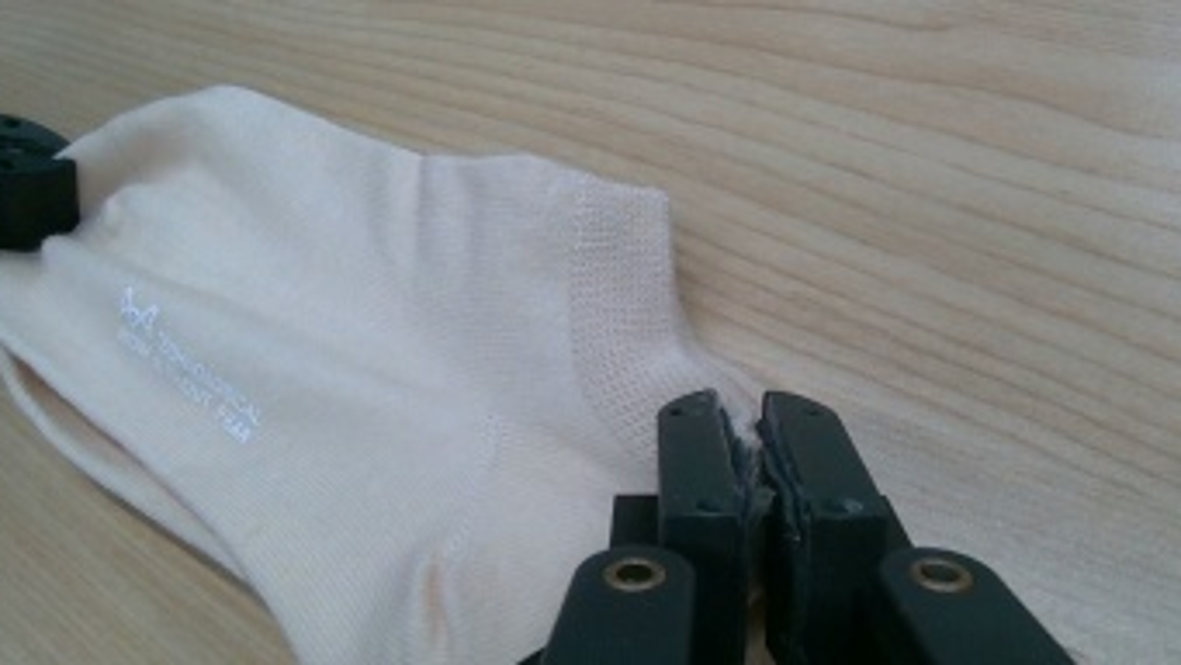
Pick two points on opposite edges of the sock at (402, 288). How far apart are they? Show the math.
Physical size ≈ 9.0 cm
Endpoints: (177, 533), (524, 156)
Apparent size = √((524 − 177)² + (533 − 156)²) = 512 px
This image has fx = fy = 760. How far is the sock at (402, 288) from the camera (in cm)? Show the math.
Distance = focal length × physical size / apparent size = 760 × 9.0 / 512 = 13.4 cm
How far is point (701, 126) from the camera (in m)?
0.16
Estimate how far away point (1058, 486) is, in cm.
10.7
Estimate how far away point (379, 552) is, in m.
0.10
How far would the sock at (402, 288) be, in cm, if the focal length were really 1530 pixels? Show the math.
Distance = focal length × physical size / apparent size = 1530 × 9.0 / 512 = 26.9 cm
